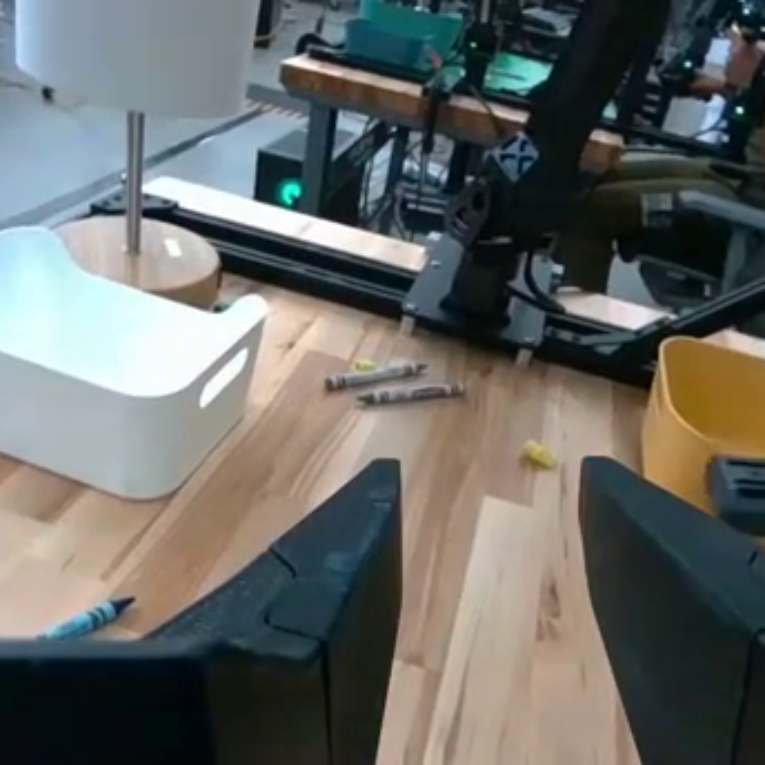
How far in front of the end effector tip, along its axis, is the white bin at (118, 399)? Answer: 0.247m
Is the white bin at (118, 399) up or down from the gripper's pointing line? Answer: down
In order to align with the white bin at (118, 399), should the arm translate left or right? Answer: left
